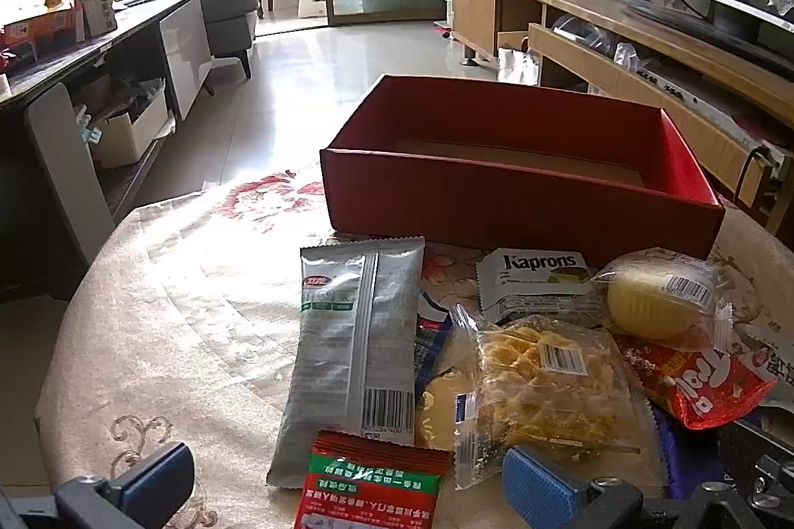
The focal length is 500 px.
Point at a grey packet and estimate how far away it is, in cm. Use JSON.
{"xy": [353, 350], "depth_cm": 23.7}
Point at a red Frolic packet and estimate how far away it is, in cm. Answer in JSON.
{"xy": [691, 383], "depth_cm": 22.1}
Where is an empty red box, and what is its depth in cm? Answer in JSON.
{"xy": [518, 199], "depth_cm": 29.4}
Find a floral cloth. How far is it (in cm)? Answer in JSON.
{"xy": [186, 298], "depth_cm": 32.3}
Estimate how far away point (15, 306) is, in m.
0.616
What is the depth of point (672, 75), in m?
0.526
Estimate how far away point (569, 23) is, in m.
0.750
